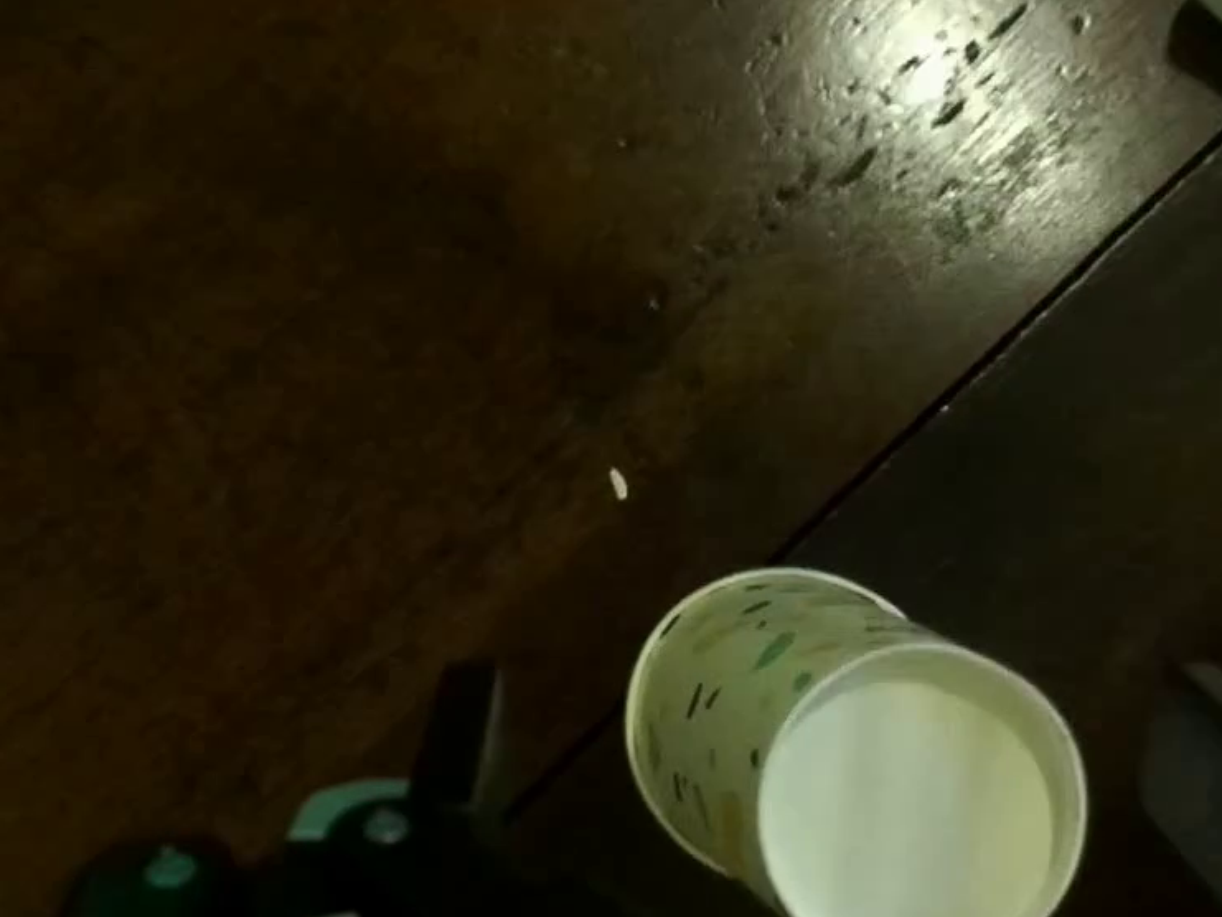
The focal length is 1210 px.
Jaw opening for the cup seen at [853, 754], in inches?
2.2 in

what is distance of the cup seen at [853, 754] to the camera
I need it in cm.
21.5 cm

